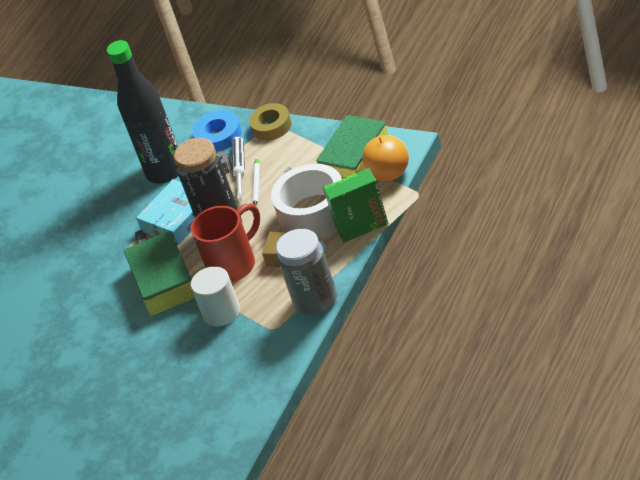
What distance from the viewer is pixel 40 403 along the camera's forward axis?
2.713 metres

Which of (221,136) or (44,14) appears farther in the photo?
(44,14)

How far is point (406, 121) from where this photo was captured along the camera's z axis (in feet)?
13.044

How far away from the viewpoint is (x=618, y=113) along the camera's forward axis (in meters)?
3.851

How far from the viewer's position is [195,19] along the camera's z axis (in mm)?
4369

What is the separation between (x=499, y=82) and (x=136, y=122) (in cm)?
126.4

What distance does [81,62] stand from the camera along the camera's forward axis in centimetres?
435.6

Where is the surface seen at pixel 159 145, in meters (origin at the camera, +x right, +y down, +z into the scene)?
(-0.227, -0.134, 2.925)

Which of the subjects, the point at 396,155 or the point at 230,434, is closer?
the point at 230,434

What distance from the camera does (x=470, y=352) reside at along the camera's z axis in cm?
351.2

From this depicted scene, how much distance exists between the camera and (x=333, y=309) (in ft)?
8.889

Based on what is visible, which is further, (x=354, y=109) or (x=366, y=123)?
(x=354, y=109)

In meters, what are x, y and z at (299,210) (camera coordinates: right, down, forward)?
(-0.028, -0.040, 2.789)

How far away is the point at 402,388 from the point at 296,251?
894mm

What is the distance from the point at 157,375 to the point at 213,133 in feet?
1.537

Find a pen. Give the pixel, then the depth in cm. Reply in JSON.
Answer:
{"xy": [256, 181], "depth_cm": 291.4}

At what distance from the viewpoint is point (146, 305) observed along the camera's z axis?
9.071 feet

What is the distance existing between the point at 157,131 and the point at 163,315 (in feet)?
0.943
